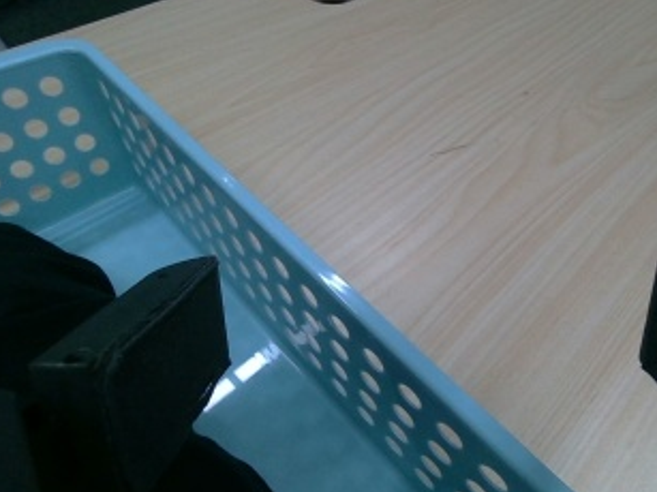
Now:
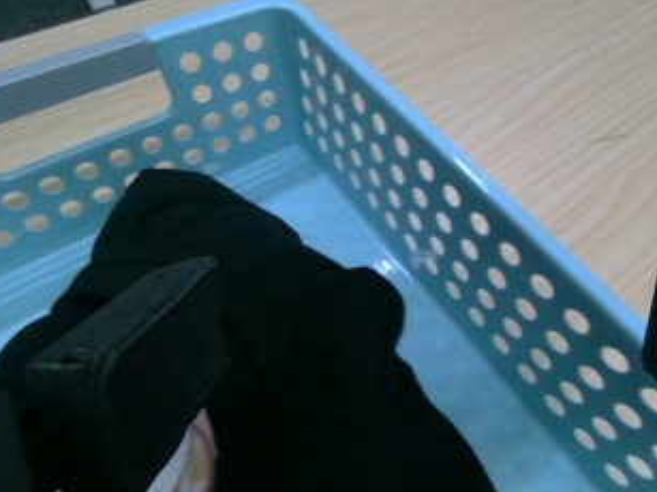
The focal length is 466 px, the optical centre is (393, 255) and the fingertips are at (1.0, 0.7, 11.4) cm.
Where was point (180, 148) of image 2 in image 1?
out of view
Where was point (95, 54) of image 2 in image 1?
out of view
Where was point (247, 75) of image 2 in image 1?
[53, 120]
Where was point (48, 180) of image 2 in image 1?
out of view
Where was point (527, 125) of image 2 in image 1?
[373, 144]
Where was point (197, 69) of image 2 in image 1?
out of view
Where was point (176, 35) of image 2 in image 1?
out of view
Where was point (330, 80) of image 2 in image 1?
[130, 121]
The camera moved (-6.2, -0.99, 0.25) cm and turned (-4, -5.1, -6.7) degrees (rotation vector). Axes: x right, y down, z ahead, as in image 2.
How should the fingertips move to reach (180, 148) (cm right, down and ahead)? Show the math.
In image 1: out of view, so can't triangulate
Estimated depth ≈ 23.1 cm
Right of the camera = (x - centre x) × depth / focal length = (180 - 393) × 23.1 / 466 = -10.6 cm
Down from the camera = (y - centre y) × depth / focal length = (148 - 255) × 23.1 / 466 = -5.3 cm
From the fingertips = (right, down, depth) - fingertips = (-10.6, -5.3, 23.1) - (1.0, 0.7, 11.4) = (-11.6, -6.0, 11.7) cm
Between the fingers? no
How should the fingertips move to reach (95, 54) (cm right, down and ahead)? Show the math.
In image 1: out of view, so can't triangulate
Estimated depth ≈ 18.4 cm
Right of the camera = (x - centre x) × depth / focal length = (95 - 393) × 18.4 / 466 = -11.8 cm
Down from the camera = (y - centre y) × depth / focal length = (54 - 255) × 18.4 / 466 = -7.9 cm
From the fingertips = (right, down, depth) - fingertips = (-11.8, -7.9, 18.4) - (1.0, 0.7, 11.4) = (-12.8, -8.6, 7.0) cm
Between the fingers? no
